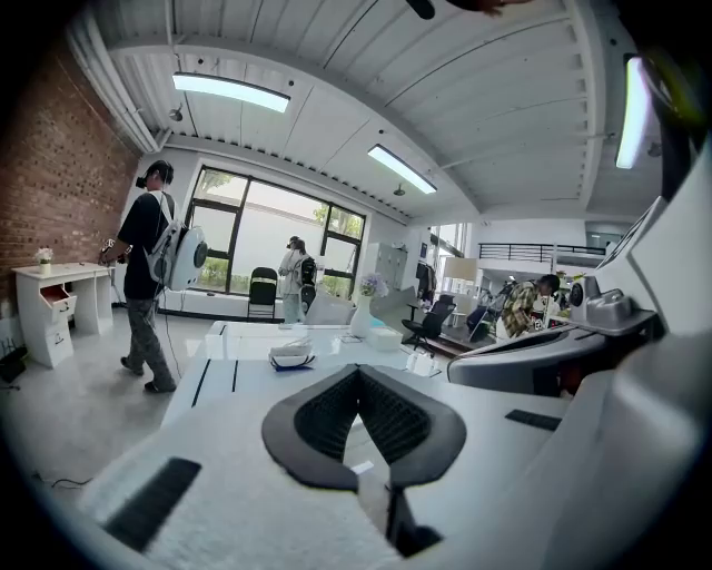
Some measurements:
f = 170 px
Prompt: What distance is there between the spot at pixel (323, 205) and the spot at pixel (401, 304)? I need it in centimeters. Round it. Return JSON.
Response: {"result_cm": 273}

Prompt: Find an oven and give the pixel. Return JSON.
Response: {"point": null}

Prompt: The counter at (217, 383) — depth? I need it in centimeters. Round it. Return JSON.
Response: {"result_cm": 28}

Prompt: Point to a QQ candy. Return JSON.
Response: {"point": null}

